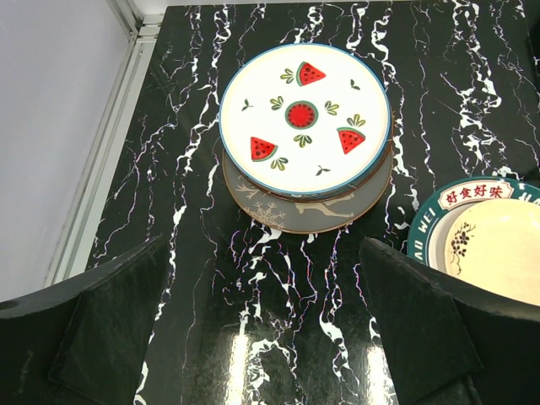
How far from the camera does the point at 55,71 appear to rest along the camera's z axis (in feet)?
1.53

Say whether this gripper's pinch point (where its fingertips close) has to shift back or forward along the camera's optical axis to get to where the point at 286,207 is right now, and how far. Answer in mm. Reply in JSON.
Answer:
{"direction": "forward", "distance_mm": 250}

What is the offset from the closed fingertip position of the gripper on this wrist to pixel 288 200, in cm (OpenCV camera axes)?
(2.2, -2.5, 24.5)

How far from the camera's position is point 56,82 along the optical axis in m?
0.47

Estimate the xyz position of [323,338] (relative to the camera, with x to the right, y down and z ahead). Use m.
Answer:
(0.058, 0.147, 0.363)

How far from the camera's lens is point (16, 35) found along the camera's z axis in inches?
15.97

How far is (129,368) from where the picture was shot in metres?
0.11

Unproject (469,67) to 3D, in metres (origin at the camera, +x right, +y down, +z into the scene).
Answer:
(0.291, -0.203, 0.478)

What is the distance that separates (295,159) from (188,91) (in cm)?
23.6

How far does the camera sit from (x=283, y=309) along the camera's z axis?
379 millimetres

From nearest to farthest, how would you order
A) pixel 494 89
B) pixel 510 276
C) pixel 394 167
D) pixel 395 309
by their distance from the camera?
pixel 395 309 → pixel 510 276 → pixel 394 167 → pixel 494 89

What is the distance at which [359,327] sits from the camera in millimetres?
363

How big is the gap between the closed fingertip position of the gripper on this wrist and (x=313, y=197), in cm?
23.8

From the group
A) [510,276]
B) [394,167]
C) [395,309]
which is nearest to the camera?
[395,309]

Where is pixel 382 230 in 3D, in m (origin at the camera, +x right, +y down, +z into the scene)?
(0.136, 0.031, 0.401)

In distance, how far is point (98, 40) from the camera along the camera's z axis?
0.55 meters

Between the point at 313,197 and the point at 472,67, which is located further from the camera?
the point at 472,67

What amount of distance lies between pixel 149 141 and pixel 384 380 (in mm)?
435

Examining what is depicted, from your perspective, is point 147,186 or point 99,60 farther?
point 99,60

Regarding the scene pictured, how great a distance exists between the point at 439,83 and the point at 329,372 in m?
0.42

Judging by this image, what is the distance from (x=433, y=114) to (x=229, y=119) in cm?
28.1

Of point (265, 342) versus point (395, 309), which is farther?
point (265, 342)

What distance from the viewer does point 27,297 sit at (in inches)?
3.26

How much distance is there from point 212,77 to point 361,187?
0.990ft

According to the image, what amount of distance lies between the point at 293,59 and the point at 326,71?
47mm

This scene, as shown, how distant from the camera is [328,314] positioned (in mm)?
372

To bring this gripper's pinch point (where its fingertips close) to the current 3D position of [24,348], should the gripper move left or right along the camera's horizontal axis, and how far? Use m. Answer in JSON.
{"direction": "left", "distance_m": 0.044}
